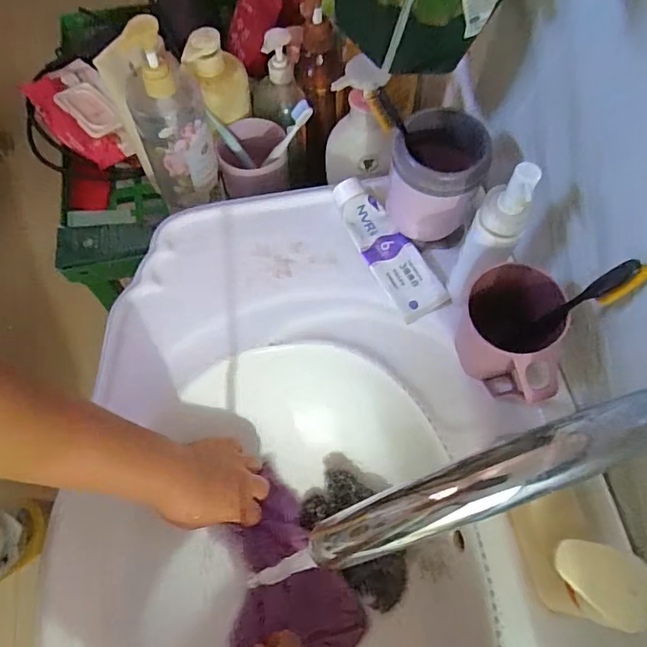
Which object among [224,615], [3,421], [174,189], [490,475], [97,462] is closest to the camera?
[490,475]

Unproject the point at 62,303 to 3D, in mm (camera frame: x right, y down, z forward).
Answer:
(-906, -68, 1767)

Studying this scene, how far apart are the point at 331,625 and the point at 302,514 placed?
11.0cm

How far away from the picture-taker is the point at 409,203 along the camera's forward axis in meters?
0.54

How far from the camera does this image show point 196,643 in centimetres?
45.6

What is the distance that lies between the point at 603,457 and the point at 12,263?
1.91 m

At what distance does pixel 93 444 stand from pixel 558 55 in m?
0.46

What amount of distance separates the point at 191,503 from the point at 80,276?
0.36m

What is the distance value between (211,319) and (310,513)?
0.784 ft

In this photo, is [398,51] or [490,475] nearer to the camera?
[490,475]

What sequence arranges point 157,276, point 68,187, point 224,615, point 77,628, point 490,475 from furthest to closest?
point 68,187
point 157,276
point 224,615
point 77,628
point 490,475

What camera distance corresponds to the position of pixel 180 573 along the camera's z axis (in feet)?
1.59

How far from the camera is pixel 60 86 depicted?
2.397ft

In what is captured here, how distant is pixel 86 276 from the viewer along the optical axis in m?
0.65

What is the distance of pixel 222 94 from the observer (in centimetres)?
62.6

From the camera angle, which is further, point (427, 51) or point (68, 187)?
point (68, 187)

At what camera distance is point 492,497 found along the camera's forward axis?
17.9cm

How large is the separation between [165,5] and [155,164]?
441 millimetres

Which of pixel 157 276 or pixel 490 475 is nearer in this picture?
pixel 490 475

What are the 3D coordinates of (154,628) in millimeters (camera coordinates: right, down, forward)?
(-147, 266, 445)

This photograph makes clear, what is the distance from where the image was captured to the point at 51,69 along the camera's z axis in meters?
0.76

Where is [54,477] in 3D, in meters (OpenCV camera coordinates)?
(-0.191, 0.109, 0.361)

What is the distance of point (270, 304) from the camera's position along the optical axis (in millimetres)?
530
